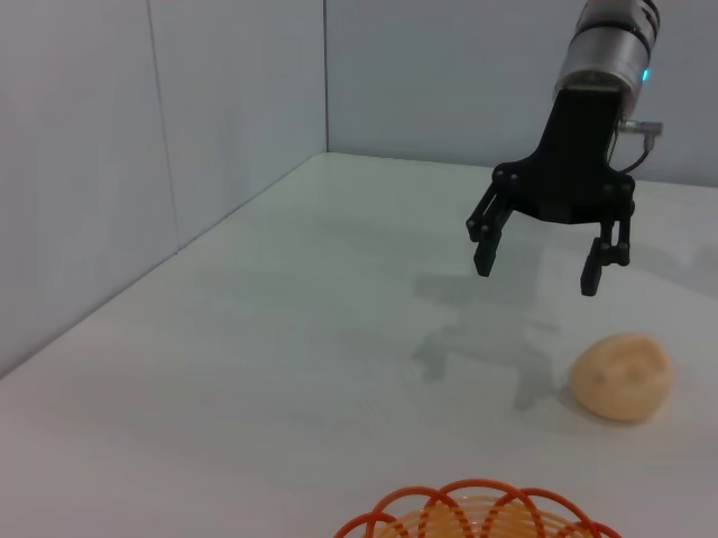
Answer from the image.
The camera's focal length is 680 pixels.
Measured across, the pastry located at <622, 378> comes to 6.3 centimeters.
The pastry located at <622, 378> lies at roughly 43.9 centimeters from the camera.
